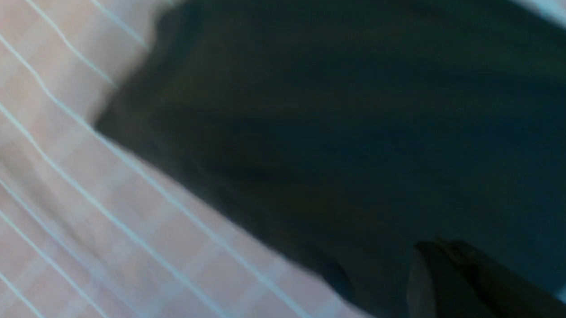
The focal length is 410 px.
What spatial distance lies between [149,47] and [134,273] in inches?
7.03

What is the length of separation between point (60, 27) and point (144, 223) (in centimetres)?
18.3

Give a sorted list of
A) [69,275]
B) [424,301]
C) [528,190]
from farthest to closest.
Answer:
[69,275], [528,190], [424,301]

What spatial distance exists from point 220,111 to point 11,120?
19.3cm

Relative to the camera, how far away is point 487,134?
26.5cm

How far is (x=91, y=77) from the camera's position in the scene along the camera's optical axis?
13.36 inches

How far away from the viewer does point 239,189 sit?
0.301 m

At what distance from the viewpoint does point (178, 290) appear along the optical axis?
31.3cm

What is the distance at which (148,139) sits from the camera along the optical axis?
1.042 feet

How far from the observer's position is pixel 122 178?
32.8 centimetres

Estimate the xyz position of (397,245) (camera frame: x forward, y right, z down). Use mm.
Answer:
(273, 77, 58)

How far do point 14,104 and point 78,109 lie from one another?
0.063 metres

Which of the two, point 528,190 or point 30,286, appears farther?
point 30,286

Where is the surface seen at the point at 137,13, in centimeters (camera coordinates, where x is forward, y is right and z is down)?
(33.7, -11.7, -11.8)

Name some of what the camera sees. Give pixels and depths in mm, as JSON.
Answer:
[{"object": "shirt", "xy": [338, 132], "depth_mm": 286}]

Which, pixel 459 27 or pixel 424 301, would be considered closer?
pixel 424 301

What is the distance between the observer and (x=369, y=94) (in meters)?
0.281

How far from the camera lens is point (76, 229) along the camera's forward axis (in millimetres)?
330
